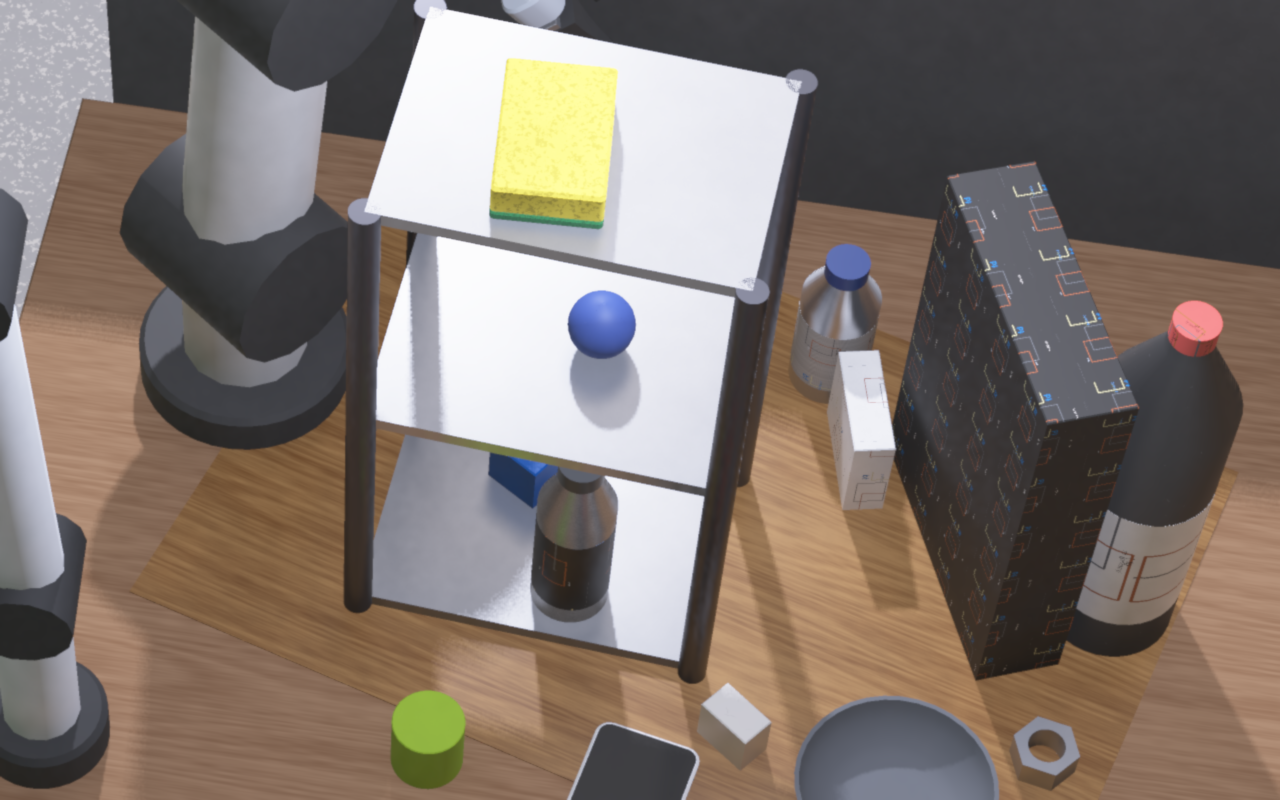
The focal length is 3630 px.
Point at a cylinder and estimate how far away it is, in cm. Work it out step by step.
Position in the image: (427, 739)
Edges: (391, 738), (463, 741)
Size in the image = sqrt((463 - 391)^2 + (741 - 738)^2) = 72 px
Real size: about 4.5 cm
Depth = focal length * real size / size in the image = 3630 * 4.5 / 72 = 226.9 cm
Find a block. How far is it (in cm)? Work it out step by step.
Position in the image: (734, 726)
Edges: (705, 701), (762, 752)
Size in the image = sqrt((762 - 705)^2 + (752 - 701)^2) = 76 px
Real size: about 5.0 cm
Depth = focal length * real size / size in the image = 3630 * 5.0 / 76 = 238.8 cm
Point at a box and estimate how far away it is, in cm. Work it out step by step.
Position in the image: (1009, 419)
Edges: (937, 220), (1078, 601)
Size in the image = sqrt((1078 - 937)^2 + (601 - 220)^2) = 406 px
Real size: about 26.2 cm
Depth = focal length * real size / size in the image = 3630 * 26.2 / 406 = 234.3 cm
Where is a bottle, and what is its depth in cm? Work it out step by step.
Position in the image: (833, 320)
Edges: (797, 316), (875, 331)
Size in the image = sqrt((875 - 797)^2 + (331 - 316)^2) = 79 px
Real size: about 5.3 cm
Depth = focal length * real size / size in the image = 3630 * 5.3 / 79 = 243.5 cm
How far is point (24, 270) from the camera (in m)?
3.41
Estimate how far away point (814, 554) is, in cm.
243.4
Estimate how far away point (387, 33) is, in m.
2.71
